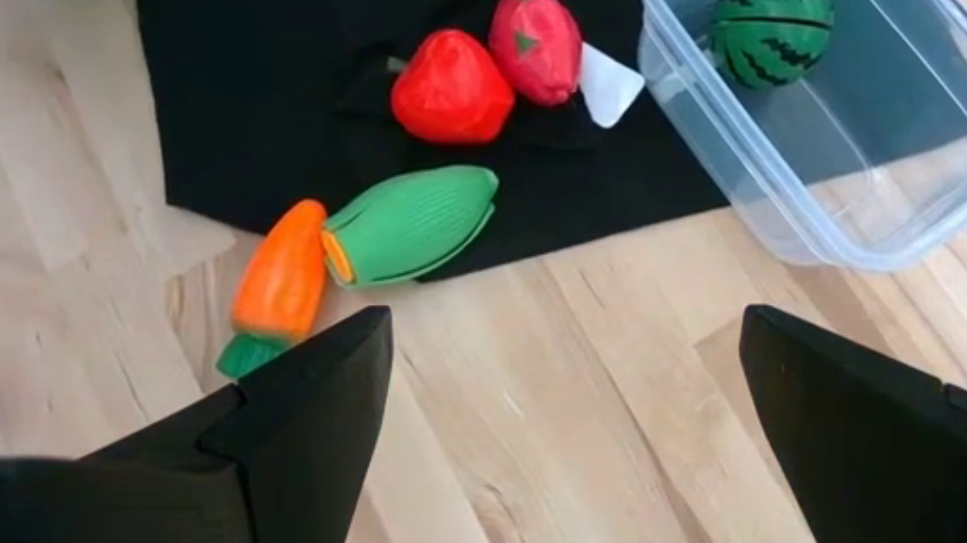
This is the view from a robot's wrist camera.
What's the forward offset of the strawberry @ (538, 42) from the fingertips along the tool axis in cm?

22.1 centimeters.

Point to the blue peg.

This photo doesn't show any blue peg.

